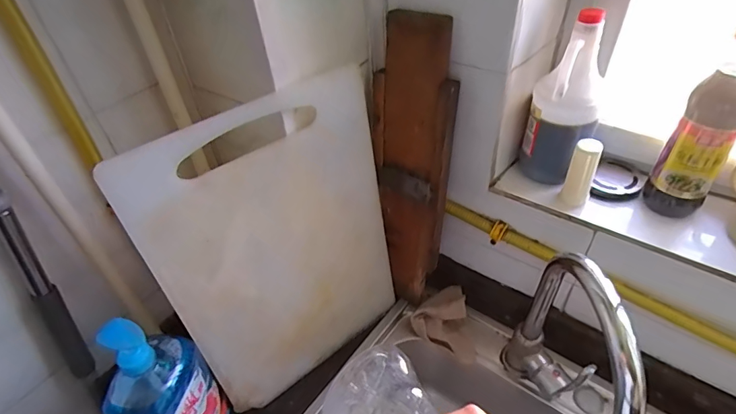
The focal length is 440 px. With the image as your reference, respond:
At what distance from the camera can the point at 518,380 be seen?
716 mm

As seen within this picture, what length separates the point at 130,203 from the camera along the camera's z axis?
0.430 meters

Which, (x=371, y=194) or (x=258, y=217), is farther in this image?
(x=371, y=194)

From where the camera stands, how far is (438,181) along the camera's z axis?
2.048 feet

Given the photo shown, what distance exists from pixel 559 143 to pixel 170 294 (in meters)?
0.527

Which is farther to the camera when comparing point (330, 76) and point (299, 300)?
point (299, 300)

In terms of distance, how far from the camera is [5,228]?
1.560ft

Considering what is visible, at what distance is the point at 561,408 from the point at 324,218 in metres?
0.455

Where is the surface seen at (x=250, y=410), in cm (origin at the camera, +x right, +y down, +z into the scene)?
(-18.1, 31.2, 66.4)

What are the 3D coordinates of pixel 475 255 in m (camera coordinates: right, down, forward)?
(0.188, 0.085, 0.775)

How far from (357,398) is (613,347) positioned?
0.745ft

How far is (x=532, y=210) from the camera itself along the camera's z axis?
632mm

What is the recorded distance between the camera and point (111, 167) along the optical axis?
0.399 metres

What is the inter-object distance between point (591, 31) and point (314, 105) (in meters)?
0.331

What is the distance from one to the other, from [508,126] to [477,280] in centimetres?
31.3

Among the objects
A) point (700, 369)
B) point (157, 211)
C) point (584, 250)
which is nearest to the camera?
point (157, 211)

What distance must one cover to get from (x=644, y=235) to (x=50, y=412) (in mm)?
862

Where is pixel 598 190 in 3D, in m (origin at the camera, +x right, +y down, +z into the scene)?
(0.307, -0.022, 0.593)

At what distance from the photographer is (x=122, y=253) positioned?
62.4 cm

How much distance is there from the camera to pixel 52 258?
0.574 meters

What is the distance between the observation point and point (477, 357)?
28.89 inches

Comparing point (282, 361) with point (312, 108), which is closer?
point (312, 108)

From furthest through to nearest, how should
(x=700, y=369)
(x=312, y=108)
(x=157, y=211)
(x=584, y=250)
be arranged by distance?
(x=700, y=369) > (x=584, y=250) > (x=312, y=108) > (x=157, y=211)
